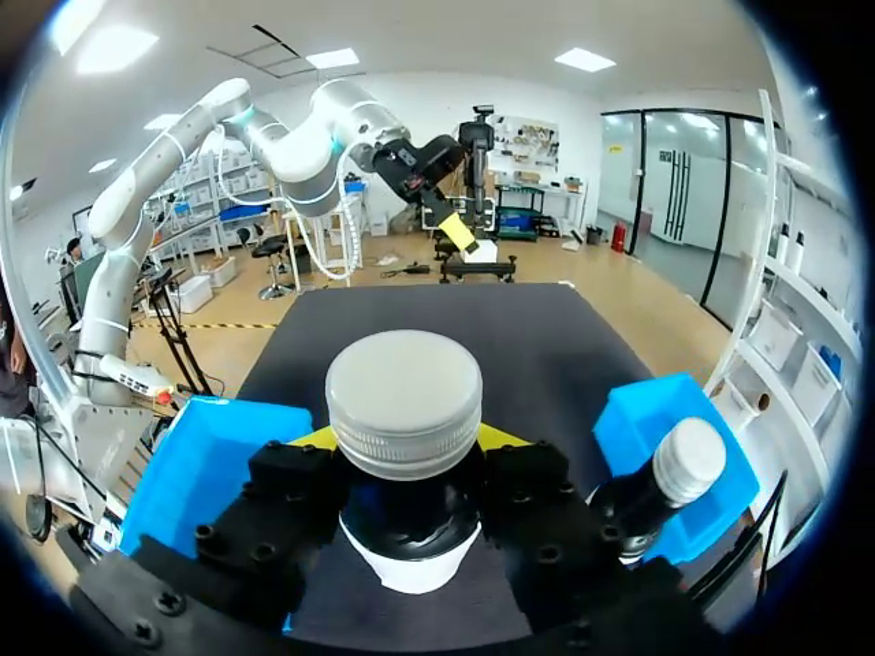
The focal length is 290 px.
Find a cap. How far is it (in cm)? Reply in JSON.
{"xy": [402, 388], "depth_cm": 7.6}
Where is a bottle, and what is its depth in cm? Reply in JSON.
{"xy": [636, 502], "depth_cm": 10.0}
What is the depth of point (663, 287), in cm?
249.0
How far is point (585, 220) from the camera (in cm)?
422.6
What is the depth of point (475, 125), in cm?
200.3
